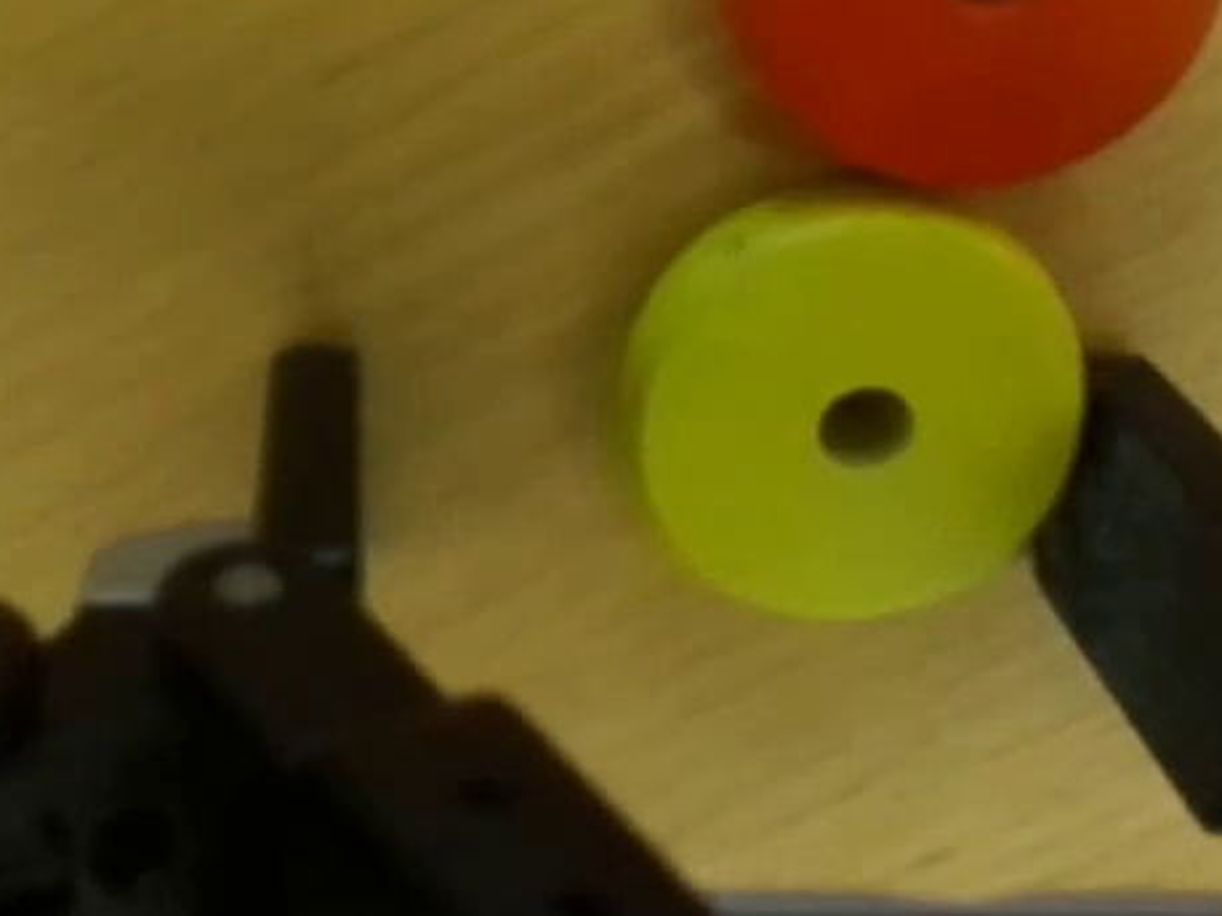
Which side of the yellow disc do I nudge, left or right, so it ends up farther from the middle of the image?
Left.

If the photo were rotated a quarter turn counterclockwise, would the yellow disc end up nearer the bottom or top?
Top.

